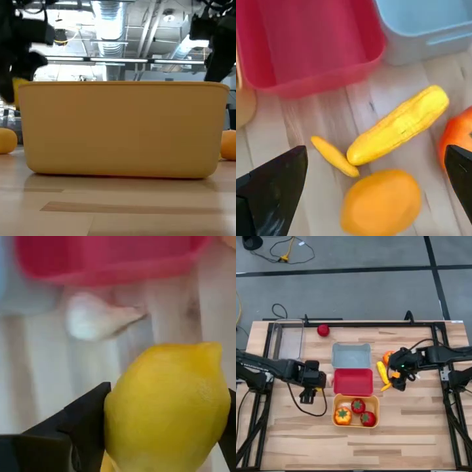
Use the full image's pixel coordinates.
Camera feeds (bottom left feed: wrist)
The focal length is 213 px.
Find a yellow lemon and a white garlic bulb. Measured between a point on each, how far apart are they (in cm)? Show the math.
Yellow lemon: at (167, 402), depth ≈ 7.2 cm
White garlic bulb: at (99, 316), depth ≈ 16.6 cm
Gap across the image ≈ 6.2 cm
Depth gap = 16.6 − 7.2 = 9.4 cm
Distance = √(gap across the image² + depth gap²) = √(6.2² + 9.4²) = 11.3 cm
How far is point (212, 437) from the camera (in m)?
0.07
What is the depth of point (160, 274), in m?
0.17
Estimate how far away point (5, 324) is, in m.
0.22
